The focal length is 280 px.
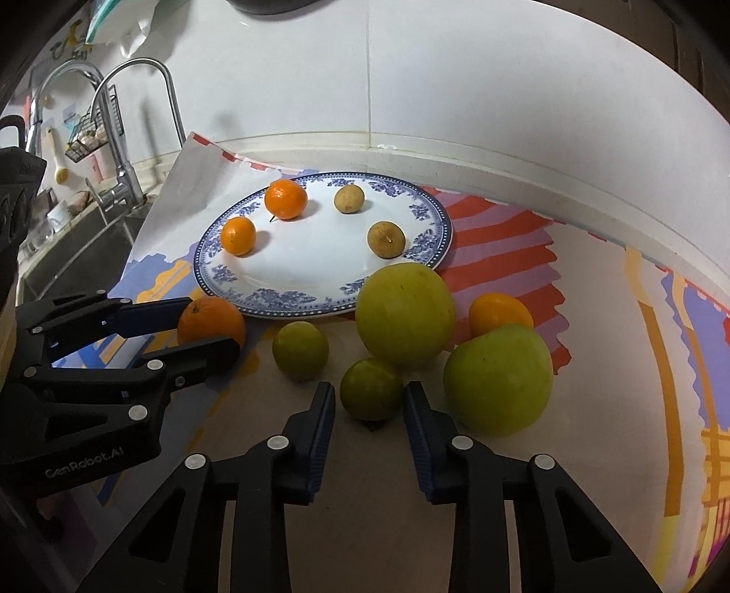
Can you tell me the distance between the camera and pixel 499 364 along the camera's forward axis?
0.094m

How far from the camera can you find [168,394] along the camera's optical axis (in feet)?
0.280

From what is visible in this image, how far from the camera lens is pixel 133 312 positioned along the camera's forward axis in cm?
11.3

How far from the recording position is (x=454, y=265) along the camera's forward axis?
0.654 ft

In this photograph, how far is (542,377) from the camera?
91 millimetres

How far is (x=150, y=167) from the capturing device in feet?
1.396

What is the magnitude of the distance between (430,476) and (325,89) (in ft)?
1.156

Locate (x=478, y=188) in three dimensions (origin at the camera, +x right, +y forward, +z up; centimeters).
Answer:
(11.2, 25.3, 12.8)

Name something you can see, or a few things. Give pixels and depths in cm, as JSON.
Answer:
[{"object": "small green fruit", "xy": [371, 389], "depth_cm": 11.1}]

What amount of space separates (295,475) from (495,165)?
0.300 metres

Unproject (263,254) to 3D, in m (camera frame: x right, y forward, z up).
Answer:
(-0.085, 0.211, 0.048)

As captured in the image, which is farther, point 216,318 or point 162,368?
point 216,318

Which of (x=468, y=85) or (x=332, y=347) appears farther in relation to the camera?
(x=468, y=85)

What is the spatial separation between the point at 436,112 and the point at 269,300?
24.1 cm

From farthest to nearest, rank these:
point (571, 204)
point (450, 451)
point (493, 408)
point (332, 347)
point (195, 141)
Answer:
point (195, 141) > point (571, 204) > point (332, 347) > point (493, 408) > point (450, 451)

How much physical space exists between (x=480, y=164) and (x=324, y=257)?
0.188m

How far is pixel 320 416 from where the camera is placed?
93 millimetres

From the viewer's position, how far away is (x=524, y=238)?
8.85 inches
